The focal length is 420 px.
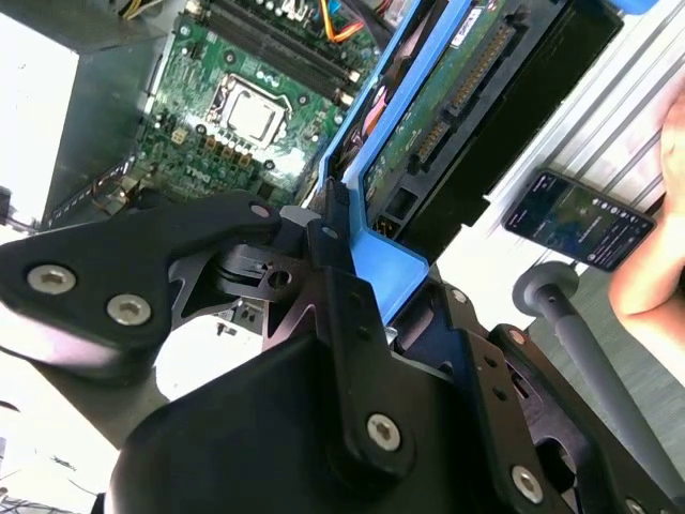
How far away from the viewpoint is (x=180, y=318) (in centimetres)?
9.5

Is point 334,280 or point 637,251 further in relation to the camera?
point 637,251

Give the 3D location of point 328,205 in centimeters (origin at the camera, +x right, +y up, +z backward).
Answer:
(-0.4, 1.6, -13.8)

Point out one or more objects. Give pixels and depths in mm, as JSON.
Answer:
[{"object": "blue carrier", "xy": [369, 246], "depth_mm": 125}]

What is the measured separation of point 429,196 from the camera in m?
0.127

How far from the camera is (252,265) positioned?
10.3cm

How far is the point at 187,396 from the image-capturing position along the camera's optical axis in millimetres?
63

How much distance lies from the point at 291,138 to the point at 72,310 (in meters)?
0.377

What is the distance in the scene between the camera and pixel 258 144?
41.9 centimetres

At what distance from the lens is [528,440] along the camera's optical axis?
78 mm

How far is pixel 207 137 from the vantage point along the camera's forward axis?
420 mm

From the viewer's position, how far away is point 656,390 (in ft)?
4.831

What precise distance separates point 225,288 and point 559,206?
0.447 metres

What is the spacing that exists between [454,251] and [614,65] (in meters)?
0.239

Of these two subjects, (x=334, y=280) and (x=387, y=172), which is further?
(x=387, y=172)

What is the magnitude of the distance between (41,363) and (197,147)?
397 mm

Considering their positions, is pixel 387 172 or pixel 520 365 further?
pixel 387 172

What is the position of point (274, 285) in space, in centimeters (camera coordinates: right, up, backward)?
(-1.7, -0.8, -10.8)
